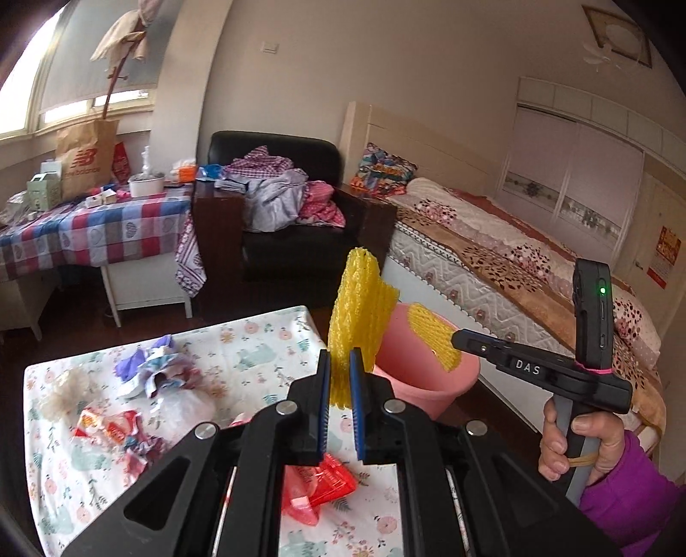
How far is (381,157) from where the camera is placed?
5.095 ft

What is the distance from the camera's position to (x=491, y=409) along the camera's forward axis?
90.7 cm

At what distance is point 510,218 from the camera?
162.6 cm

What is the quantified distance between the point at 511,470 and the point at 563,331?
0.929 m

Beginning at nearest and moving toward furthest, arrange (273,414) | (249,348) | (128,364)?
1. (273,414)
2. (128,364)
3. (249,348)

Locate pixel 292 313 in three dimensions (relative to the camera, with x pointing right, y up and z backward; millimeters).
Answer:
(-82, -39, -446)

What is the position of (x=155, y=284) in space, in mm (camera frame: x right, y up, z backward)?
(-752, 25, -884)

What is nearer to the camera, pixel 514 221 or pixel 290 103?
pixel 290 103

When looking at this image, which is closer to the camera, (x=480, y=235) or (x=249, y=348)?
(x=249, y=348)

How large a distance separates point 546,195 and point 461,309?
2.467 m

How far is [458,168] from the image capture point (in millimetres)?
2100

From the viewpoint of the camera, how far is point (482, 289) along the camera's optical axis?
92.0 centimetres

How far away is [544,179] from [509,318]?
8.443 ft

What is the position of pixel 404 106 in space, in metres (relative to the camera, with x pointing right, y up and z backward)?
(0.482, 1.409, -1.610)

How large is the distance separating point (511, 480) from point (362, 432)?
1.89 inches

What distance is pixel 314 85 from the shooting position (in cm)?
129.7

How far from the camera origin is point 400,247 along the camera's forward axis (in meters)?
1.279

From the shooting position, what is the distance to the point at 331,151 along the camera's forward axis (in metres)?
1.483

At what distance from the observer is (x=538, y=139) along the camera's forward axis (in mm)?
2067

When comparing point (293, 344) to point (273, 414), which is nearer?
point (273, 414)

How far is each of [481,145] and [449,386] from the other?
8.951 feet

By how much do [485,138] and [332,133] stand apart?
70.15 inches

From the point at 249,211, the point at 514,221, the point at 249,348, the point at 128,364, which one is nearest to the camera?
the point at 128,364
